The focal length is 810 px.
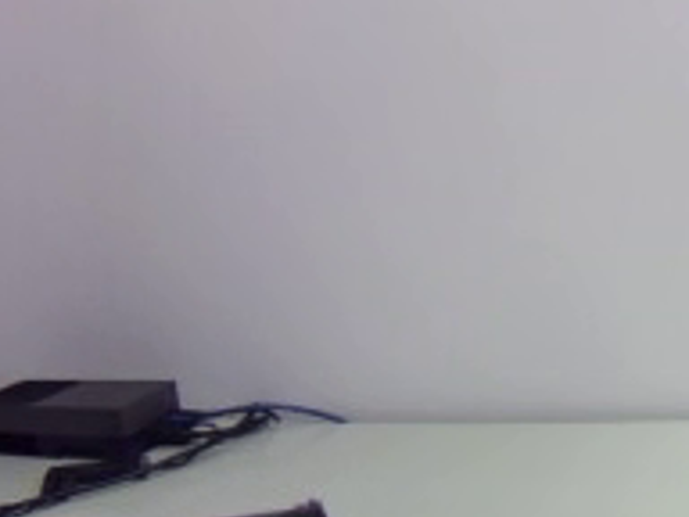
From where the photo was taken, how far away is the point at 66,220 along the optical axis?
3.182 ft

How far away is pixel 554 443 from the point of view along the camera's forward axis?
0.71 m

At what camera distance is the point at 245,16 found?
0.85 m

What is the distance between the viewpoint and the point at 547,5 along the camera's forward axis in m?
0.74

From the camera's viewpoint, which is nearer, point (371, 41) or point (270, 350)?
point (371, 41)

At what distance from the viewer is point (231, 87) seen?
0.87 m

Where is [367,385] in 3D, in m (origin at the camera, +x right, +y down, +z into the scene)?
(0.023, 0.134, 0.857)

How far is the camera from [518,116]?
76.4cm

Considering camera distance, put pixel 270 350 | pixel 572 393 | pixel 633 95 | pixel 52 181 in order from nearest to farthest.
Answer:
pixel 633 95, pixel 572 393, pixel 270 350, pixel 52 181

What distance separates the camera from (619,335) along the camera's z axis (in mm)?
755

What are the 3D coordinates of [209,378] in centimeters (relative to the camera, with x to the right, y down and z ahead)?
(-15.8, 13.4, 92.7)

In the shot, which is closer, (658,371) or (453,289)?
(658,371)

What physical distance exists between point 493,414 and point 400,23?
40.8 centimetres

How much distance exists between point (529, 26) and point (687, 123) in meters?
0.18

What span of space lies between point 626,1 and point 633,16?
0.02m

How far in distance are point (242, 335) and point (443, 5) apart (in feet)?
1.35

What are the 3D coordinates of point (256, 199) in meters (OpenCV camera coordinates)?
(-0.096, -0.063, 0.873)

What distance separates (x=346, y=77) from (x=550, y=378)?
36.9cm

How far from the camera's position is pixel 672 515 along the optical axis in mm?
523

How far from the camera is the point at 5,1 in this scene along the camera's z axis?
97.7cm

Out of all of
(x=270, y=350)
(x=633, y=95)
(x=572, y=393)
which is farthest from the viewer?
(x=270, y=350)

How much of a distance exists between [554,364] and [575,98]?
263 mm
